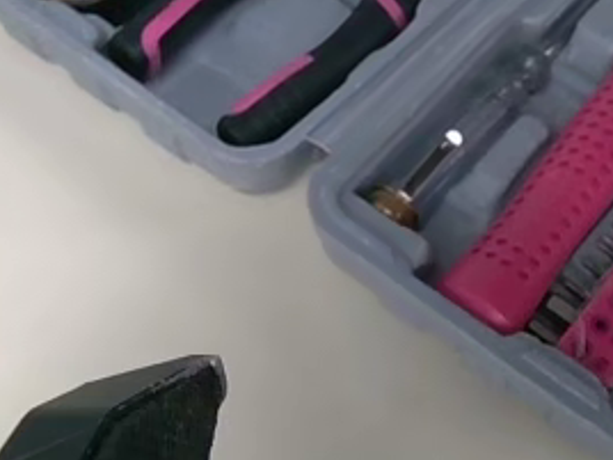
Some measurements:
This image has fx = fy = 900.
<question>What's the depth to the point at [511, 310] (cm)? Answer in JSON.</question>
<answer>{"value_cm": 20.1}</answer>
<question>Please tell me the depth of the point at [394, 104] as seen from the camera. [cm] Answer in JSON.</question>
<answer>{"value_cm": 23.2}</answer>
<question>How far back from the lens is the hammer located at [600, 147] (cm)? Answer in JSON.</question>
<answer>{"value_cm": 22.2}</answer>
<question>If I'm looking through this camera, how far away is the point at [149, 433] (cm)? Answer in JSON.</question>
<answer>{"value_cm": 8.2}</answer>
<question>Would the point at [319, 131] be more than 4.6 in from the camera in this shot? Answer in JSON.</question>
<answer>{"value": true}</answer>
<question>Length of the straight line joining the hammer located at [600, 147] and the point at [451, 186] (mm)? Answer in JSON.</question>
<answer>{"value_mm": 39}</answer>
